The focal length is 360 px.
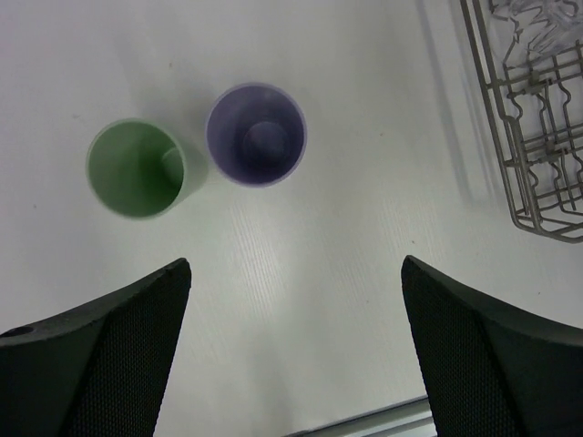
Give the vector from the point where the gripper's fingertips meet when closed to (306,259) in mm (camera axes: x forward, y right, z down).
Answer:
(296, 14, 31)

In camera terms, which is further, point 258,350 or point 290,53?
point 258,350

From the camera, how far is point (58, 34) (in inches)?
16.05

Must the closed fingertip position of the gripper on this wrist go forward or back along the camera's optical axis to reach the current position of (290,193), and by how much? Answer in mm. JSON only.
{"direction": "forward", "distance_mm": 284}

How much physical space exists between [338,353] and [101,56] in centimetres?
46.3

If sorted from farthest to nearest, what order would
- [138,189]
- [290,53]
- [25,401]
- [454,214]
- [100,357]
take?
[454,214] > [290,53] > [138,189] > [100,357] > [25,401]

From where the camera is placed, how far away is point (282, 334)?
0.458 metres

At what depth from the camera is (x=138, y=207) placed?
0.328m

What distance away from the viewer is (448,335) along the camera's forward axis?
10.2 centimetres

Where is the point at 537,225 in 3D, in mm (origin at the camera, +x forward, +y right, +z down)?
(399, 273, 6)

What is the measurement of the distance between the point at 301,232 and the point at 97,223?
0.824ft

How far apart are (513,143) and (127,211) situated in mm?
431

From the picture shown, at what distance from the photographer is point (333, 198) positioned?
43.5 cm

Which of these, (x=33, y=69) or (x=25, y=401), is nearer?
(x=25, y=401)

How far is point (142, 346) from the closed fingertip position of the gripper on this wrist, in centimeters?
6.6

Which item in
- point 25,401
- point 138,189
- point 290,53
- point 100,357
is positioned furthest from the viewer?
point 290,53

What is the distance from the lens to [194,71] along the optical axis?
41.4 centimetres

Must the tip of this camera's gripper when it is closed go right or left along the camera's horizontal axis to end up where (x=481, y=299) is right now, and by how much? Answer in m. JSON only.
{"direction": "right", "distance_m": 0.052}

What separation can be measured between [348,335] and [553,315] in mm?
267

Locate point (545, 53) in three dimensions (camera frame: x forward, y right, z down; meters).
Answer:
(0.409, 0.288, -0.193)

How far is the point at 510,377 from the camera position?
72 mm

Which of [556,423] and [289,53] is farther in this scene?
[289,53]

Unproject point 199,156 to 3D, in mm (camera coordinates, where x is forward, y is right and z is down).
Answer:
(405, -111, -72)

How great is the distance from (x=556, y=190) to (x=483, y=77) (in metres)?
0.163

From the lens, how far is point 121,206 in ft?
1.040

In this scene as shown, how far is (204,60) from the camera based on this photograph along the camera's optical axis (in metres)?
0.412

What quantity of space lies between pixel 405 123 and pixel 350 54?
0.339 feet
